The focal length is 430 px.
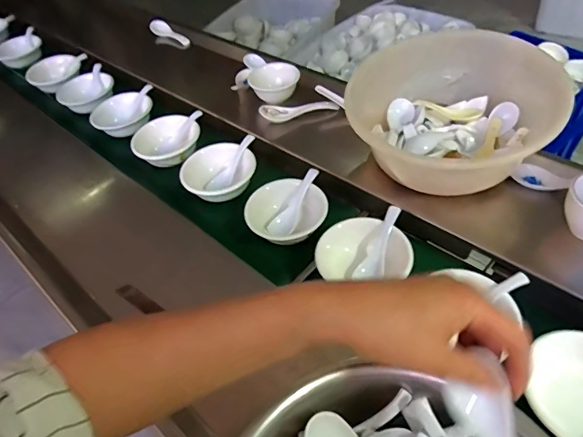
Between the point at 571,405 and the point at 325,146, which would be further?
the point at 325,146

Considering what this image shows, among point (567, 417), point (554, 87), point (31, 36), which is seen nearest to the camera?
point (567, 417)

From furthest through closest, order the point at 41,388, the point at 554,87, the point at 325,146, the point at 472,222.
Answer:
the point at 325,146 > the point at 472,222 > the point at 554,87 > the point at 41,388

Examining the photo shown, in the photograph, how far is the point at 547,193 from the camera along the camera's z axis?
57.1 cm

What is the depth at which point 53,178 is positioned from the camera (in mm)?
1304

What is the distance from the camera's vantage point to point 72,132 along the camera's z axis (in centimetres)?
101.5

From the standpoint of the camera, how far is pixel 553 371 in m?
0.426

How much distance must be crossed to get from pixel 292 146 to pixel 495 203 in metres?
0.349

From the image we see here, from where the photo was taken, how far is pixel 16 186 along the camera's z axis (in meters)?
1.266

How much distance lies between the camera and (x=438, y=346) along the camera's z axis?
252mm

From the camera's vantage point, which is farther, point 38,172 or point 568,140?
point 568,140

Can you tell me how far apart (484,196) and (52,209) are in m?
1.319

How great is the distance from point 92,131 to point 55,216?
602mm

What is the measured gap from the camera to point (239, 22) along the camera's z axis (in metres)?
2.315

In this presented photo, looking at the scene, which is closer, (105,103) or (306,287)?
(306,287)

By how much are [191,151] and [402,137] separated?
33.8cm

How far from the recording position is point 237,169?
2.243 ft

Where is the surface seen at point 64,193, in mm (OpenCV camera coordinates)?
(-717, -79, 1371)

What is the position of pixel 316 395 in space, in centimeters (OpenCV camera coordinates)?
(2.0, 14.1, 34.6)

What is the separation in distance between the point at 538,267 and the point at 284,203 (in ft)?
1.131

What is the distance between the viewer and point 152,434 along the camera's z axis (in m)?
1.255

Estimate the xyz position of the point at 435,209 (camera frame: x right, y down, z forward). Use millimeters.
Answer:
(197, -13, 592)

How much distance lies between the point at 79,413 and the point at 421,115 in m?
0.573
